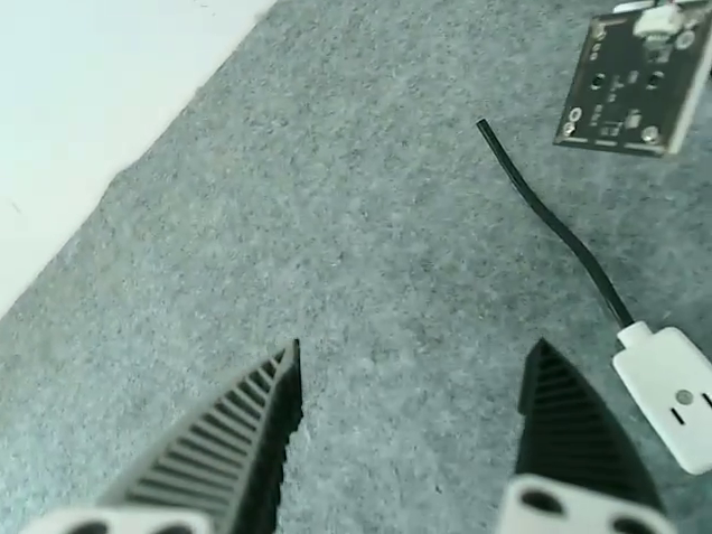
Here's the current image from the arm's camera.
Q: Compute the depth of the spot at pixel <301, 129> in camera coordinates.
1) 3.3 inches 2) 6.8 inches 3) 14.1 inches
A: 3
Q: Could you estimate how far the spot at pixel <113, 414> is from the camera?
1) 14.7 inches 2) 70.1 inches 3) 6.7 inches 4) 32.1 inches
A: 1
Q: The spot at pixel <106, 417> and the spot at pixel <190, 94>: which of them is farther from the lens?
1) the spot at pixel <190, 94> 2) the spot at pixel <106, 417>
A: 1
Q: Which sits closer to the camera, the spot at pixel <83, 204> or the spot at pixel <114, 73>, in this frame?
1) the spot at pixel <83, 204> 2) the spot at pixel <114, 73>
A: 2
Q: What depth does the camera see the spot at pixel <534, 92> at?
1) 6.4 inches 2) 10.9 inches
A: 2
